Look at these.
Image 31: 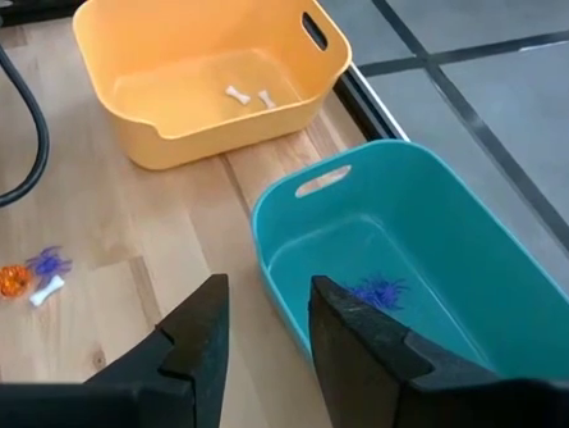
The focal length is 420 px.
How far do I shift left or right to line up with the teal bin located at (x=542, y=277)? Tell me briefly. 6.8 in right, more or less.
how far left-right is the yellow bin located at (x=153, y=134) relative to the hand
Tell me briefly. Best guess: 2.8 in left.
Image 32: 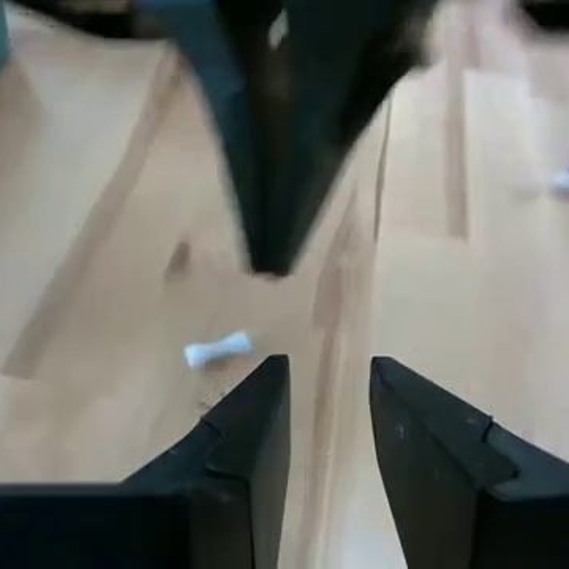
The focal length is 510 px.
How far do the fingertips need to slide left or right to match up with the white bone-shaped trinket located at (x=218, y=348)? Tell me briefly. Should be 1.4 in left.
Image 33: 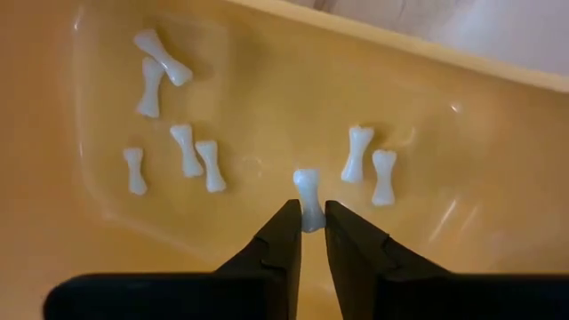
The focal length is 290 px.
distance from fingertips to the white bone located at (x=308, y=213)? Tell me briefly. Approximately 0.3 in.
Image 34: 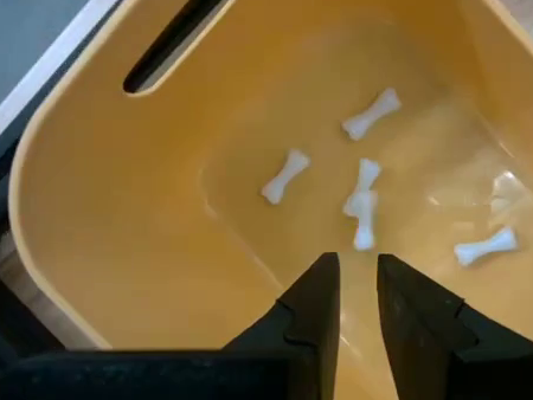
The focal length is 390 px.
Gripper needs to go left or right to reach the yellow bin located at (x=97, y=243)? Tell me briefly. Confirmed: left.
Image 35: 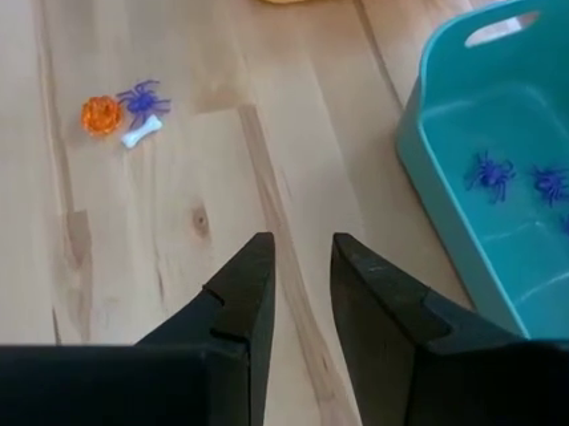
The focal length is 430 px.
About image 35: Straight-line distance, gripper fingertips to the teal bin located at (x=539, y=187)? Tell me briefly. roughly 8.7 in
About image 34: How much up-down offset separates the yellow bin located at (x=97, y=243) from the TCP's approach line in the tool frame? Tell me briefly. 0.1 in up relative to the gripper axis.
